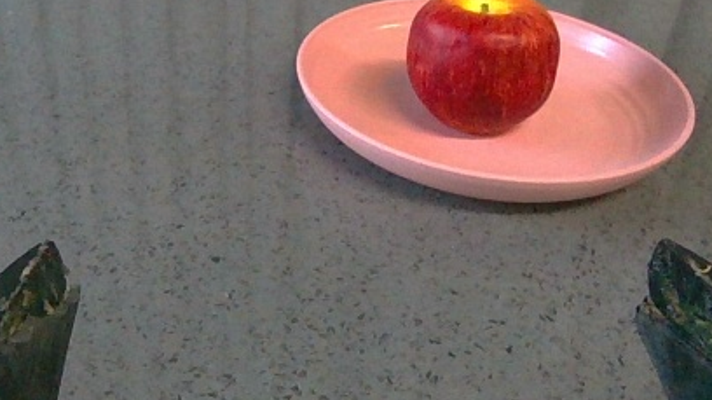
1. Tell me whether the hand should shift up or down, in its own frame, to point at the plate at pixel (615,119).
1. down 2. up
1.
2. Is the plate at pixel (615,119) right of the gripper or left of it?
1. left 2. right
2.
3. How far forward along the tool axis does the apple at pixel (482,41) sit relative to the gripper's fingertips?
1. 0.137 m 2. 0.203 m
2.
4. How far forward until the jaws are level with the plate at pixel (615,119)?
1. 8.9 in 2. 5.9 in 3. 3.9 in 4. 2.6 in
1.
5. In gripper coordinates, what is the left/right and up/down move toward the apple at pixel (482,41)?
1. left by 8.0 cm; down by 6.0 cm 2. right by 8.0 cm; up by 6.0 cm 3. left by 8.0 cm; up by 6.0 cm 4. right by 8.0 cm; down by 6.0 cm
4.
